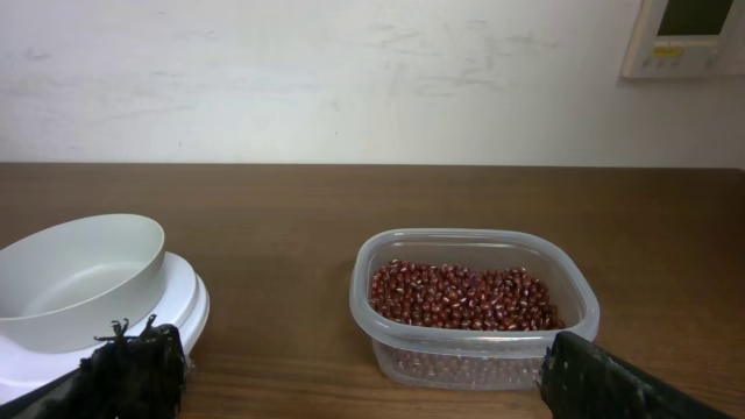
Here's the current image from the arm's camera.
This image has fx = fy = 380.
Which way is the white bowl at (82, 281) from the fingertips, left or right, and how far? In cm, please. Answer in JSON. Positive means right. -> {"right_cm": -24.0}
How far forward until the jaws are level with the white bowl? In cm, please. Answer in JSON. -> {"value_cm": 18.5}
